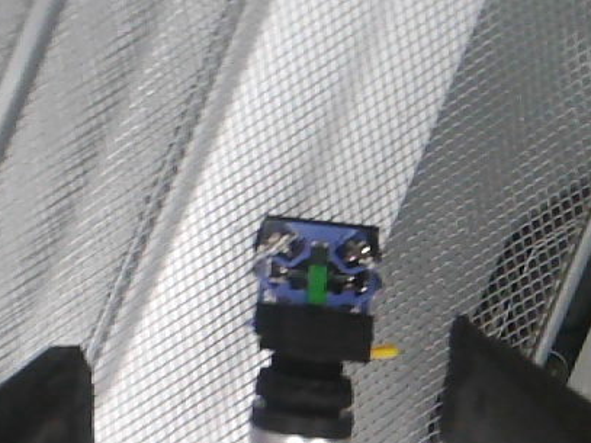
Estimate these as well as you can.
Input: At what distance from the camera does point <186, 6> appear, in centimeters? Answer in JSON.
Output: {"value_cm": 31.1}
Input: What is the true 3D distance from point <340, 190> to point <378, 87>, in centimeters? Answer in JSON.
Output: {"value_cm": 4.9}
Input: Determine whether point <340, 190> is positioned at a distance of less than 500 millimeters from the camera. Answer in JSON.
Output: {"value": true}
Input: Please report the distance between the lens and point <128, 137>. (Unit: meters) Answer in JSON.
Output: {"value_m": 0.311}
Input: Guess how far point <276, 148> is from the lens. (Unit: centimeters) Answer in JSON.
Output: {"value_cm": 32.0}
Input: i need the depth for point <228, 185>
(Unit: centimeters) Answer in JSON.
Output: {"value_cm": 31.8}
